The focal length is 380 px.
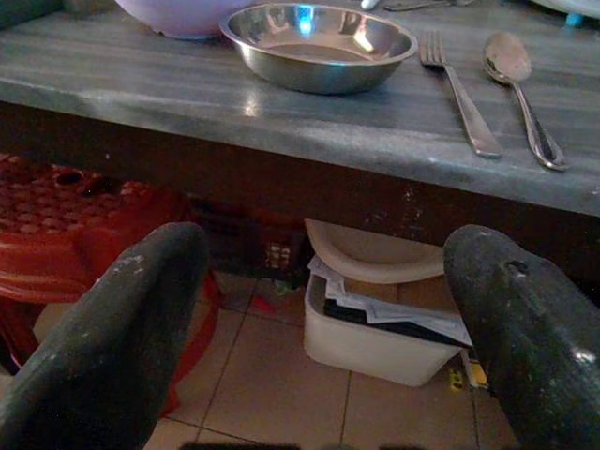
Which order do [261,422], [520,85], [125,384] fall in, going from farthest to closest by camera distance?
1. [261,422]
2. [520,85]
3. [125,384]

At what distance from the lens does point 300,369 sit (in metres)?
0.835

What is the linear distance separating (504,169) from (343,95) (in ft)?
0.379

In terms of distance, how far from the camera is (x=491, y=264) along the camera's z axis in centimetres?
8.0

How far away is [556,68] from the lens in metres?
0.353

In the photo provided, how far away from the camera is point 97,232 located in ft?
1.548

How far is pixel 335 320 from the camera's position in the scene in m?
0.684

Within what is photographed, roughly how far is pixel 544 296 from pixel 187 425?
2.758 feet

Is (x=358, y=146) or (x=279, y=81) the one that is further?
(x=279, y=81)

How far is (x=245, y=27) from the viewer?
28.9cm

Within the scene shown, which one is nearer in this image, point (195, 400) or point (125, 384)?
point (125, 384)

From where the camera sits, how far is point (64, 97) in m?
0.239

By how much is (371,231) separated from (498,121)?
0.373 feet

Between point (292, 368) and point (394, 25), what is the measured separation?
0.728 m

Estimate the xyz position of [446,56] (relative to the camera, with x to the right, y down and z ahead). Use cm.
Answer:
(13.0, -15.4, 34.7)

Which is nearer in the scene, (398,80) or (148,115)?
(148,115)

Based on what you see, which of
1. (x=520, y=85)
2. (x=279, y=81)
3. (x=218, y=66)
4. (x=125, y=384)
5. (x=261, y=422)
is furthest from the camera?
(x=261, y=422)

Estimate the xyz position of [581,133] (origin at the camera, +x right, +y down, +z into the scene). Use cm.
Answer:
(18.7, -6.1, 25.5)

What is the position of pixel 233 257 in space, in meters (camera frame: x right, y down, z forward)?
(-0.194, 0.091, 1.006)

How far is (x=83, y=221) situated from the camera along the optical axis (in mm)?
481

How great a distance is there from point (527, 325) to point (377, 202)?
0.177m

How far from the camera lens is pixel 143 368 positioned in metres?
0.066

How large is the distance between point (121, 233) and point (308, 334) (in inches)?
17.34
